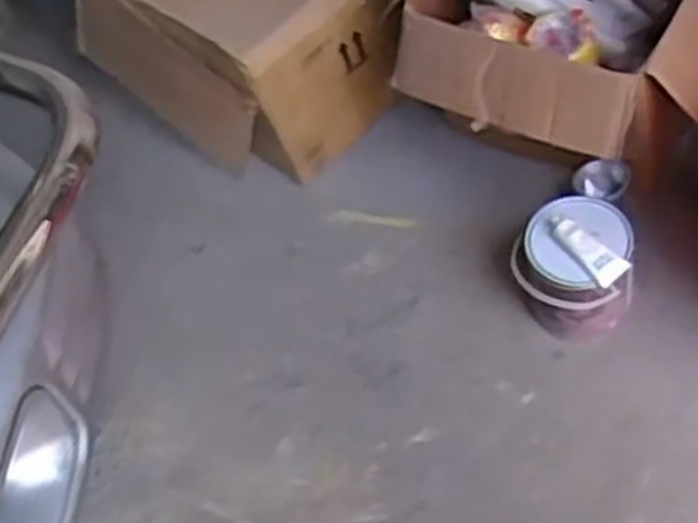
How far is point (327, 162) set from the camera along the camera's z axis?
74.45 inches

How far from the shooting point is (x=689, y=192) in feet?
5.803

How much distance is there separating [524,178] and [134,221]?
843 millimetres

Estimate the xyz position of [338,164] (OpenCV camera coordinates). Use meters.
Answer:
(-0.016, -0.181, 1.905)

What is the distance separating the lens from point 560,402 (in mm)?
1515

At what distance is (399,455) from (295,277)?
1.223 feet

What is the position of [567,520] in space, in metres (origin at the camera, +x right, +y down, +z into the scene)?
(0.307, 0.364, 1.411)

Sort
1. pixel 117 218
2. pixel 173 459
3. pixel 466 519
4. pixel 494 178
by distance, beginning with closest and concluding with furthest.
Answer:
pixel 466 519 < pixel 173 459 < pixel 494 178 < pixel 117 218

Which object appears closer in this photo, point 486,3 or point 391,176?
point 486,3

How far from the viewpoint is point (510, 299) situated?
64.67 inches

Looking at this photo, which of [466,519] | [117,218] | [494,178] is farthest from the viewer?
[117,218]

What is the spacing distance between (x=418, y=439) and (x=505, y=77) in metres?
0.560

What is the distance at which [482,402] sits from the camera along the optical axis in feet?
5.108

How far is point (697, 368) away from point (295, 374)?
0.622 meters

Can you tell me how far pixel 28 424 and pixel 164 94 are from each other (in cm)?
113.5

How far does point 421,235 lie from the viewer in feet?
5.653

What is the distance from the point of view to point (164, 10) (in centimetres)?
172.3

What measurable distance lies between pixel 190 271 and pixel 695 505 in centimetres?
90.6

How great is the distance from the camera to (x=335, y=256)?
6.246 ft

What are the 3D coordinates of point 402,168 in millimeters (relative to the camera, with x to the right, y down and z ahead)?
(102, -173, 1897)

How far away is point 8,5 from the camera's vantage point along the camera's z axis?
2.298 metres

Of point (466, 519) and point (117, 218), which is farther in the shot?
point (117, 218)

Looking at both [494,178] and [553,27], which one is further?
[494,178]
